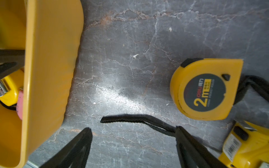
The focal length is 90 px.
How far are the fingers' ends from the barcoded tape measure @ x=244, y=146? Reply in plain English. Straight-line range from the fingertips to the barcoded tape measure @ x=244, y=146: 11.4 centimetres.
